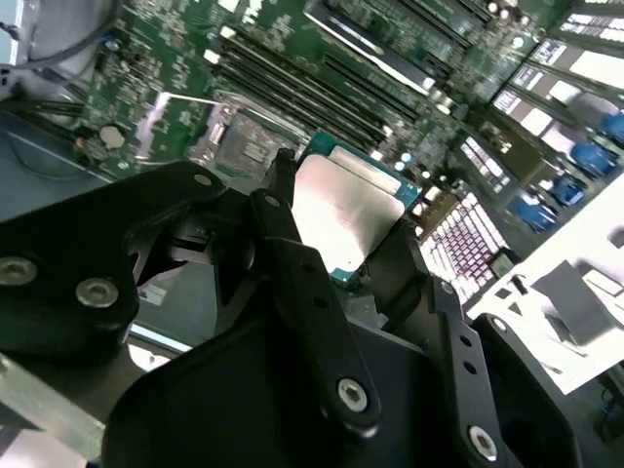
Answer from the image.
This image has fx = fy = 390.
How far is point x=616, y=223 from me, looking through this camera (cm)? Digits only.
38.1
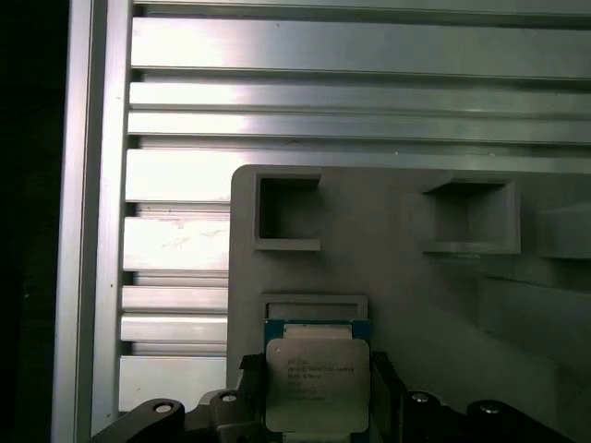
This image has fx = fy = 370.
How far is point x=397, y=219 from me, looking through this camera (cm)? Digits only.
20.8
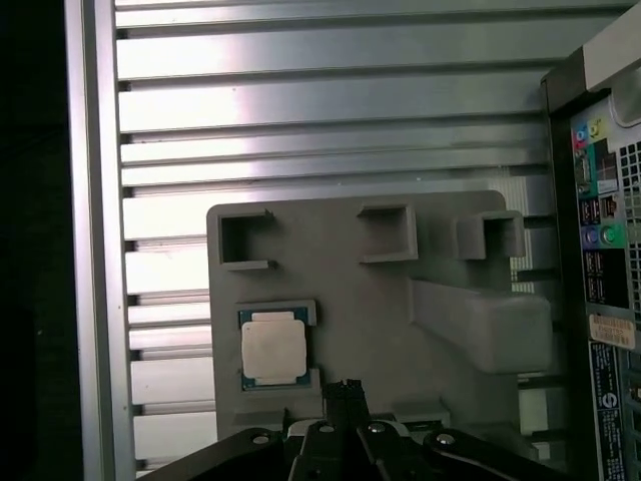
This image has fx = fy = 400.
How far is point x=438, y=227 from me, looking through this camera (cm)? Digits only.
28.9
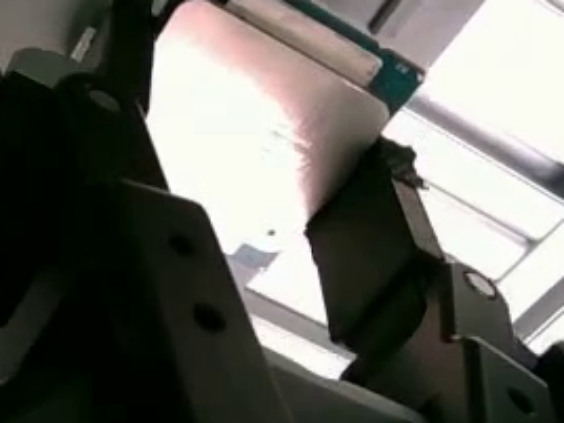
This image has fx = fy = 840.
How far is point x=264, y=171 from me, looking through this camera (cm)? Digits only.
14.8
